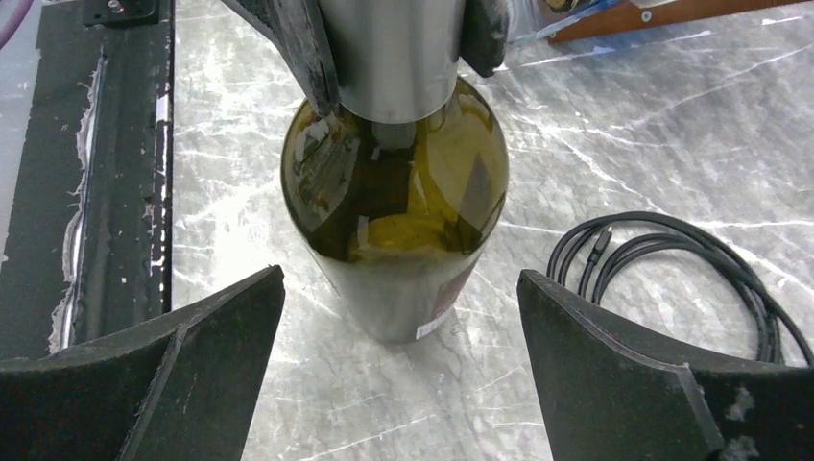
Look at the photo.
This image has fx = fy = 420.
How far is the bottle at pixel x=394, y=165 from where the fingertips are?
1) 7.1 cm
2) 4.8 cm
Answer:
2
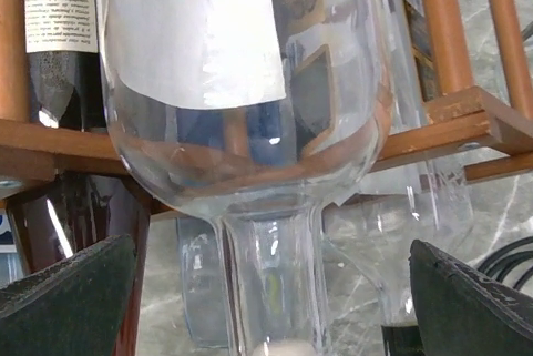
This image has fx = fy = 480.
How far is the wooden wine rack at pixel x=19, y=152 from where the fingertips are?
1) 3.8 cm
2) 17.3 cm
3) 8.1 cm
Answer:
3
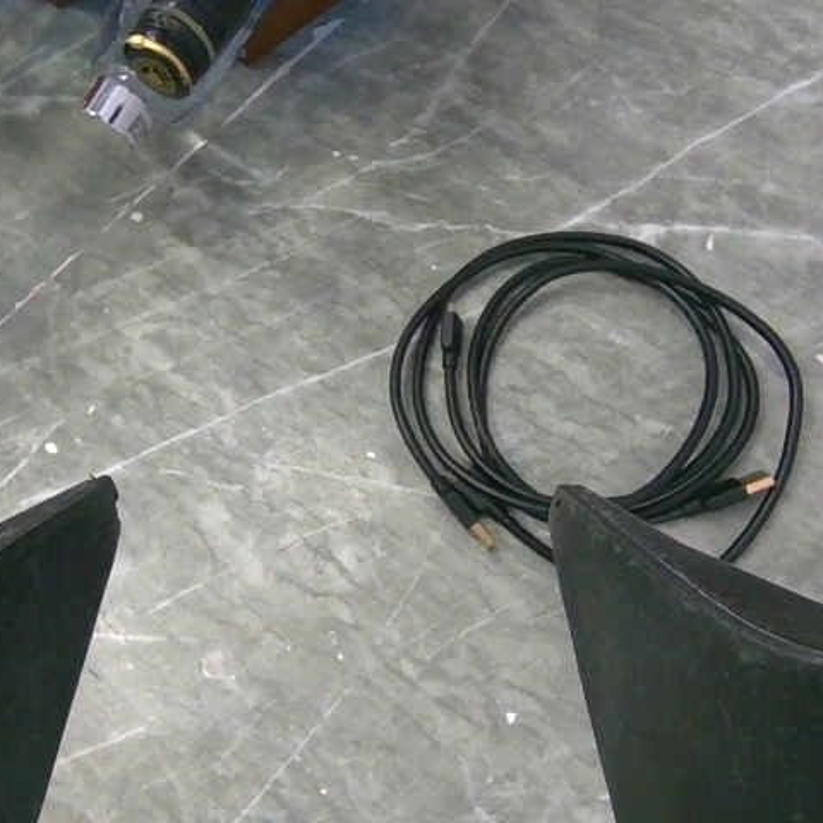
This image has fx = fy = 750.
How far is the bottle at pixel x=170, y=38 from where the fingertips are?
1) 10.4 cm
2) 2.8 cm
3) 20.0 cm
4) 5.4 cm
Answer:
3
